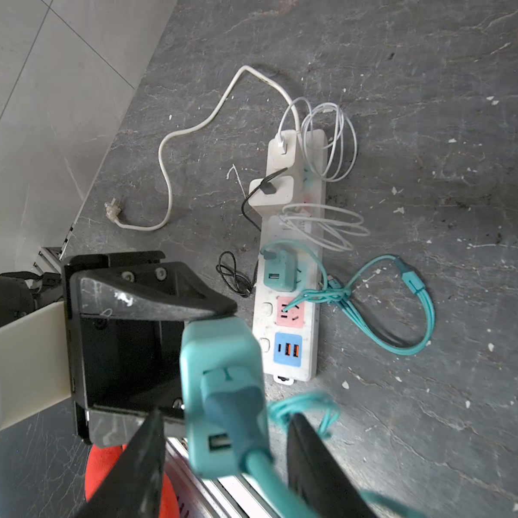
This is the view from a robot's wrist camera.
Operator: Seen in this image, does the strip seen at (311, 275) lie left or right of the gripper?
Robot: right
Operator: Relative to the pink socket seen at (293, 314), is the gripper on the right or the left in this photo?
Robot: left
